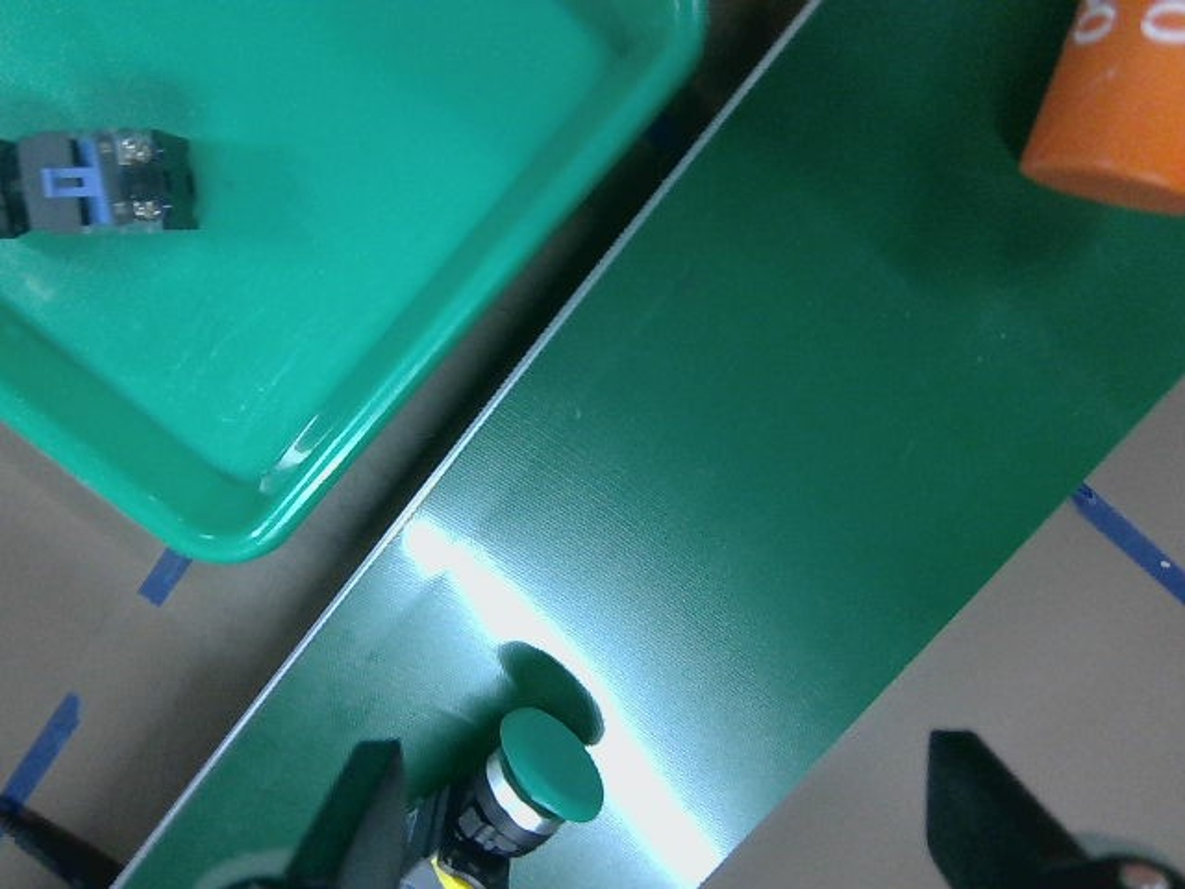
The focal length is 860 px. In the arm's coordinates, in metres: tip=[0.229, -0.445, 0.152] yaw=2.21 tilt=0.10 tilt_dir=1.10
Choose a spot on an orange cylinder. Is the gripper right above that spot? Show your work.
Orange cylinder: at (1108, 130)
Going straight down, the gripper lands at: (622, 573)
Offset right in the image: about 0.107 m
Offset up in the image: about 0.116 m
Image right, in the arm's axes = (cos(yaw), sin(yaw)) = (cos(2.21), sin(2.21)) = (-0.597, 0.803)
Image up, in the arm's axes = (-sin(yaw), cos(yaw)) = (-0.803, -0.597)
Move = offset right * image right + offset up * image up = 0.107 * (-0.597, 0.803) + 0.116 * (-0.803, -0.597) = (-0.157, 0.017) m
Target = tip + move = (0.229, -0.445) + (-0.157, 0.017) = (0.072, -0.428) m
Distance to move = sqrt((-0.157)^2 + 0.017^2) = 0.158 m
Lined up (within 0.02 m)? 0.158 >= 0.02, so no
